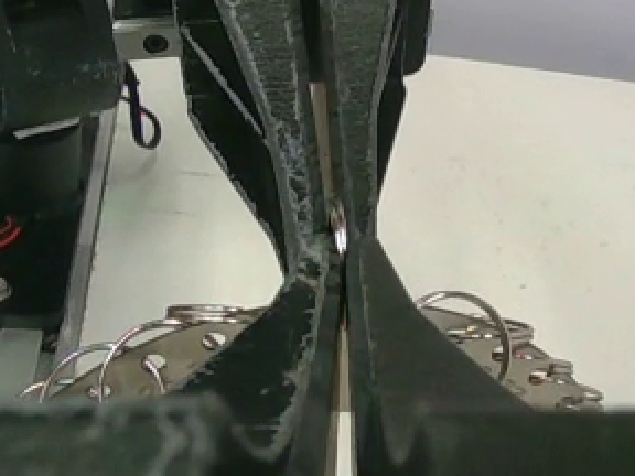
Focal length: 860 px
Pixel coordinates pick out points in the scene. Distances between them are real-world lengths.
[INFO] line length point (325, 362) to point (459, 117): 633 millimetres
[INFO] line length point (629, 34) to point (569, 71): 70 millimetres
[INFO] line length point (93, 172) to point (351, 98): 434 millimetres
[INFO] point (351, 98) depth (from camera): 155 millimetres
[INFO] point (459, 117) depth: 705 millimetres
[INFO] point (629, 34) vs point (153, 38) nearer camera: Point (153, 38)
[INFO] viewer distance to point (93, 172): 561 millimetres
